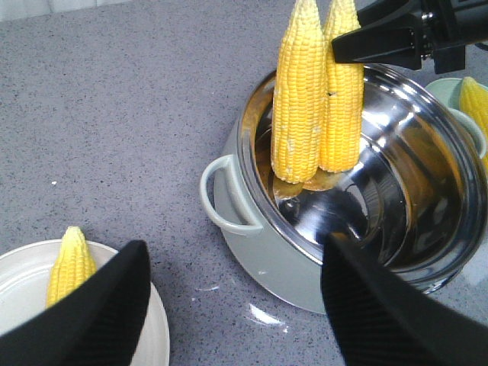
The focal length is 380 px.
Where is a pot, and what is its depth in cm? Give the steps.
Position in the image: (412, 196)
Edges: (284, 300), (417, 85)
Size in the image = √((417 − 284)² + (300 − 85)²) = 253 px
Physical size ≈ 26.0 cm
Distance = focal length × physical size ÷ size in the image = 380 × 26.0 ÷ 253 = 39.1 cm
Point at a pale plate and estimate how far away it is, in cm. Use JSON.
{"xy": [26, 266], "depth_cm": 35.1}
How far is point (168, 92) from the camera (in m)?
0.508
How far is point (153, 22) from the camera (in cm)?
56.7
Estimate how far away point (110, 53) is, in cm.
52.2
